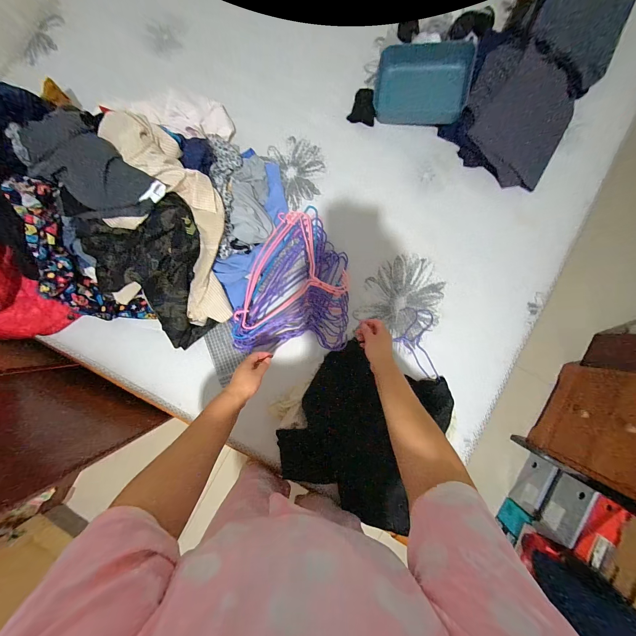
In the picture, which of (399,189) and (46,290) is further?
(399,189)

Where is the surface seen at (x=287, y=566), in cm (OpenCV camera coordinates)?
(-3.1, 24.8, 27.6)

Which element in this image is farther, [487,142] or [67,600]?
[487,142]

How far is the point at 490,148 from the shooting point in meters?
0.81

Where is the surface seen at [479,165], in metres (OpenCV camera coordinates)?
(0.491, -0.464, 0.838)

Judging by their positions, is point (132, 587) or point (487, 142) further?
point (487, 142)

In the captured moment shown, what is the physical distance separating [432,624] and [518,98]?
1.12 metres

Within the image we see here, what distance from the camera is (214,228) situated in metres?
0.65

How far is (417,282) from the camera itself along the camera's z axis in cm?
82.3

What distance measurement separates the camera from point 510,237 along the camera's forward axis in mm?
846

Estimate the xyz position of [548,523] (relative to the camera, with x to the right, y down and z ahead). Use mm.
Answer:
(844, 754, 1011)

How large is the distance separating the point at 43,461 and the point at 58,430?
0.08 metres

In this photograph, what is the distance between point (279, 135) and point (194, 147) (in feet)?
0.91

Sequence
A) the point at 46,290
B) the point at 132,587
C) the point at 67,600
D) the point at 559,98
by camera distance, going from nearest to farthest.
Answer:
the point at 67,600 → the point at 132,587 → the point at 46,290 → the point at 559,98

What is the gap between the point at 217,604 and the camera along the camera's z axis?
22.8 cm

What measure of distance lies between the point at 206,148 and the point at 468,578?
3.026ft

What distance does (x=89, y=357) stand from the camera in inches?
31.86

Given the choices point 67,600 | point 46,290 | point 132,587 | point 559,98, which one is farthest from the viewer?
point 559,98

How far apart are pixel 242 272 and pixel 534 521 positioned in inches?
55.24

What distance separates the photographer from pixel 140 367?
815mm

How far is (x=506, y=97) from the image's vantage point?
2.531 feet

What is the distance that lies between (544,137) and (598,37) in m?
0.28

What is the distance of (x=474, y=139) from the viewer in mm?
810
